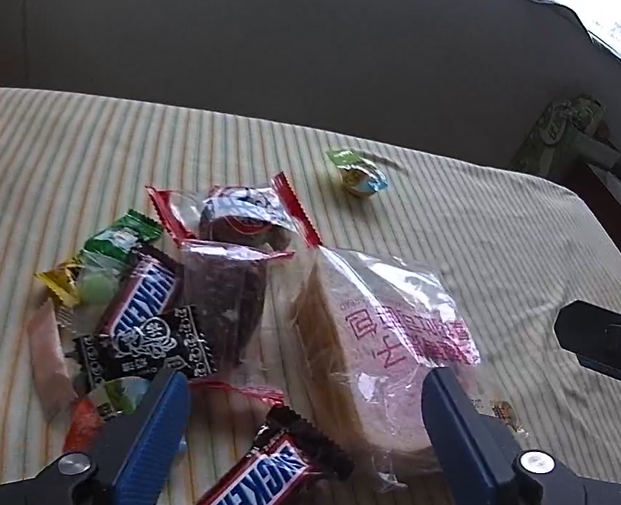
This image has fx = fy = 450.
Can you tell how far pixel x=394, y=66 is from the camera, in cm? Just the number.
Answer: 72.1
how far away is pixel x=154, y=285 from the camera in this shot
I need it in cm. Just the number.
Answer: 18.5
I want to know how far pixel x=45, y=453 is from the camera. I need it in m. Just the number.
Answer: 0.133
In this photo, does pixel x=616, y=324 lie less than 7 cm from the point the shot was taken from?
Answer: no
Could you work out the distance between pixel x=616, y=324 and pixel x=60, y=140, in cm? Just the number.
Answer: 30.5
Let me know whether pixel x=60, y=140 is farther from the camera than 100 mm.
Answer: yes
